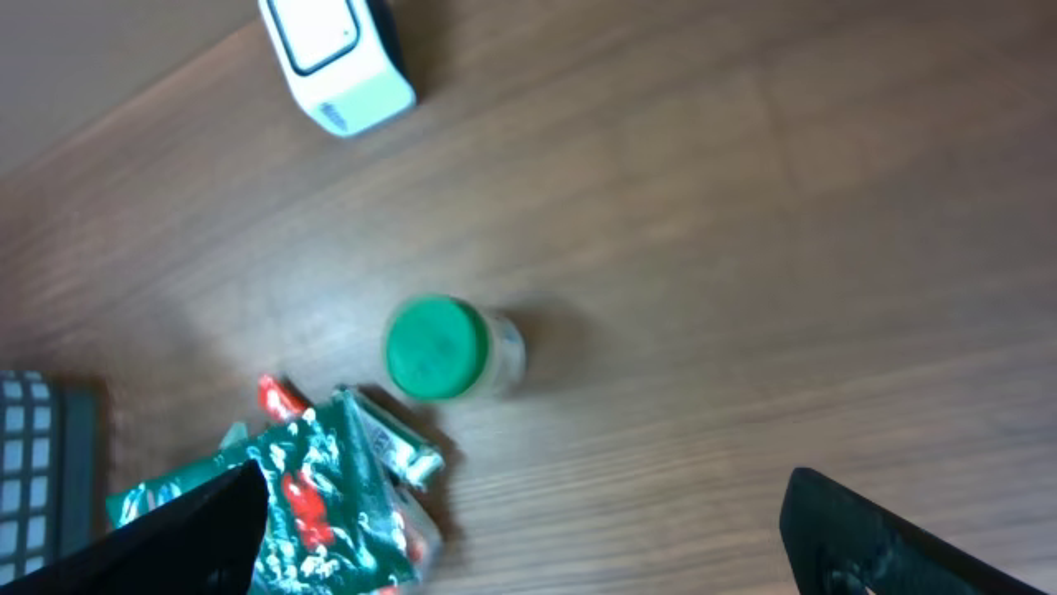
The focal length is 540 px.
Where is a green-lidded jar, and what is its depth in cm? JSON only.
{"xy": [453, 349], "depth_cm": 31.9}
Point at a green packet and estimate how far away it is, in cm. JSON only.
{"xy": [336, 542], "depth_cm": 37.9}
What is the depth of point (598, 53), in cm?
41.1
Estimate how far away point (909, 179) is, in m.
0.32
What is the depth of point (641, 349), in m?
0.36
